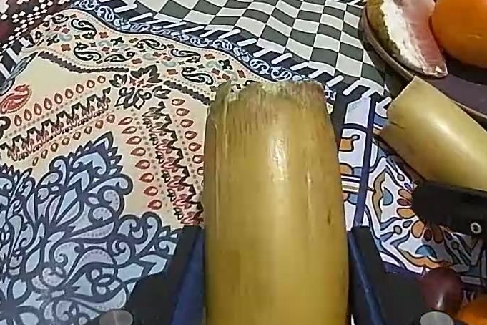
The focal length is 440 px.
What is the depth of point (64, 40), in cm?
19.2
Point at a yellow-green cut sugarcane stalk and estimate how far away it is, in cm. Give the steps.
Location: (275, 239)
Endpoints: (204, 289), (349, 285)
Apparent span = √((349 - 204)² + (289 - 285)²) = 145 px
Actual span ≈ 3.4 cm
Distance = focal length · actual span / apparent span = 440 · 3.4 / 145 = 10.3 cm
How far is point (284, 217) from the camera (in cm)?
10.0
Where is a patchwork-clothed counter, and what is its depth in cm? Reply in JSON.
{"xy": [28, 95], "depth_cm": 16.9}
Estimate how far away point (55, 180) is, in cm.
15.0
